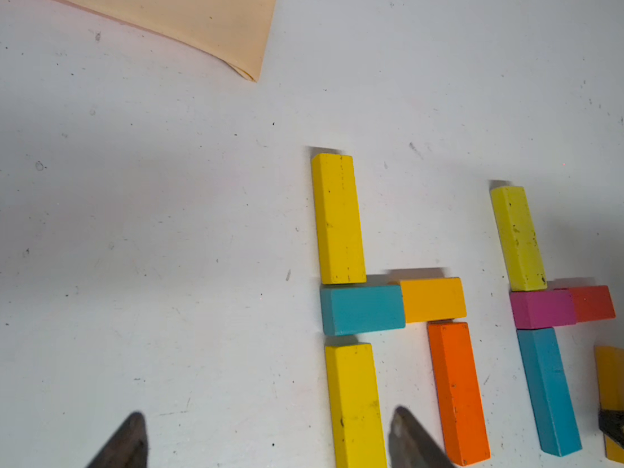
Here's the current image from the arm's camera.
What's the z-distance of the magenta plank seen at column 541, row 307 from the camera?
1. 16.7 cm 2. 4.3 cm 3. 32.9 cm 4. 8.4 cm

3.

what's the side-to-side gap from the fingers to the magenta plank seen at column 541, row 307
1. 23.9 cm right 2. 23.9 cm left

1.

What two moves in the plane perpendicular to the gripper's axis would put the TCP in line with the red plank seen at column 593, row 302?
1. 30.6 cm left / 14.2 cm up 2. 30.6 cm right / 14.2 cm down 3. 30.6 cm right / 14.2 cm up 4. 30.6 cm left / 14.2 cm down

2.

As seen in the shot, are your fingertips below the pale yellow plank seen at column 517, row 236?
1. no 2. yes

2.

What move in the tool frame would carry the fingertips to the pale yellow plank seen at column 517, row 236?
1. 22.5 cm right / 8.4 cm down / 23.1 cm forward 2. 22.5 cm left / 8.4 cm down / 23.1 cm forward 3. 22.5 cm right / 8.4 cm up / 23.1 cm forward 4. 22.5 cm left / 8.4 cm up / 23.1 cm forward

1.

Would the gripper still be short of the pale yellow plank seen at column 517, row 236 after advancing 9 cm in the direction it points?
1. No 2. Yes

2.

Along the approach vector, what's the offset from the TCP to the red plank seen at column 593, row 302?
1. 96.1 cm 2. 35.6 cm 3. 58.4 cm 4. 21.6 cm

4.

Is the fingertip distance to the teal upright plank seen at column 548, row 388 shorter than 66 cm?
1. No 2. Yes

2.

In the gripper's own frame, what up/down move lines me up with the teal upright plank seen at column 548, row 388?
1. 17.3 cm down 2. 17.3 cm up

1.

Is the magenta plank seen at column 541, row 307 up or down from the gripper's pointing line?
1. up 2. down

2.

